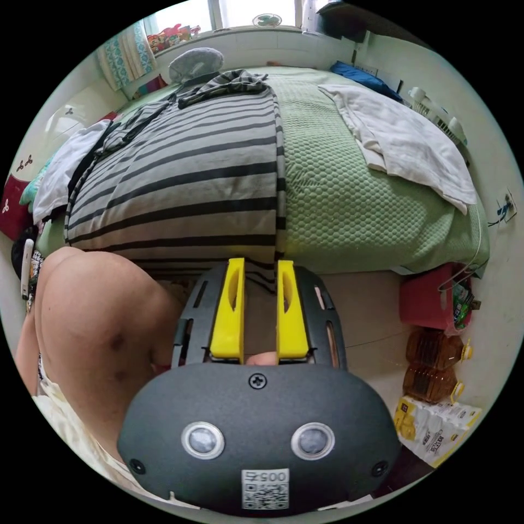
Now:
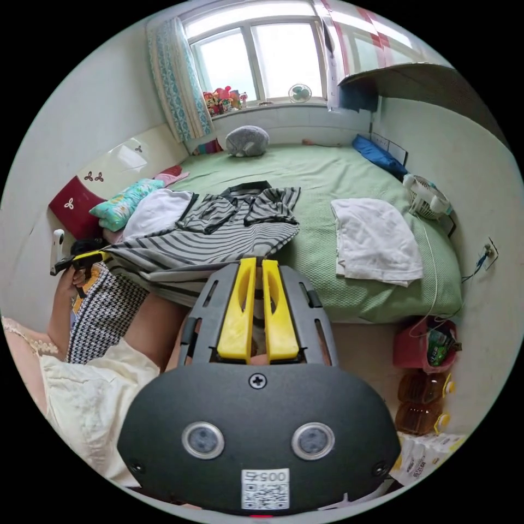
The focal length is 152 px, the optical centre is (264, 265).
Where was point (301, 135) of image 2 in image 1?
[265, 57]
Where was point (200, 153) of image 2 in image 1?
[140, 94]
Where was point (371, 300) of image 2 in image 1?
[426, 229]
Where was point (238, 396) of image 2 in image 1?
on the gripper
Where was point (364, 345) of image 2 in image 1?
[367, 298]
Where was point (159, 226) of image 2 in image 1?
[60, 174]
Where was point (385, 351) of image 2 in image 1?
[390, 304]
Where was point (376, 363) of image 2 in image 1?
[382, 319]
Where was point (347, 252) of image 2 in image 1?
[373, 132]
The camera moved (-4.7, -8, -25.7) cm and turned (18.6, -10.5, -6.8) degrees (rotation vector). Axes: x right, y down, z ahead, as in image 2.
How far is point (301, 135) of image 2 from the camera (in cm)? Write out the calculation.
Same point in image 1: (265, 57)
Lens distortion: too large to triangulate
Depth by eye ≈ 118.3 cm
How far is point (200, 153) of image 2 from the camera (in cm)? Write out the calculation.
Same point in image 1: (140, 94)
Lens distortion: too large to triangulate
Depth by eye ≈ 147.9 cm
